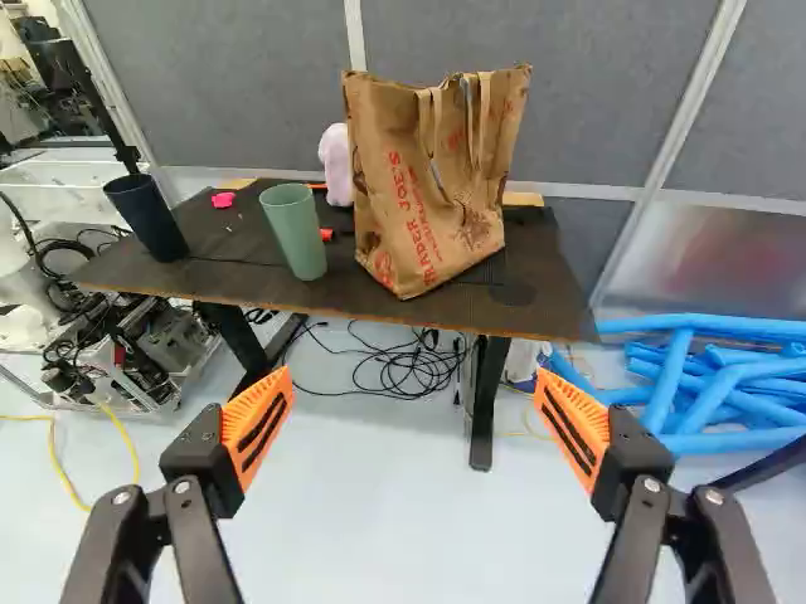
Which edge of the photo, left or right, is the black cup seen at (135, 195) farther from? right
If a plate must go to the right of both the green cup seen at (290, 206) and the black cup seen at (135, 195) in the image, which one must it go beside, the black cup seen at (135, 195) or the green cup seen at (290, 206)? the green cup
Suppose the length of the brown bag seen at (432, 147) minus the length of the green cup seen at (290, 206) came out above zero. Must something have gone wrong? no
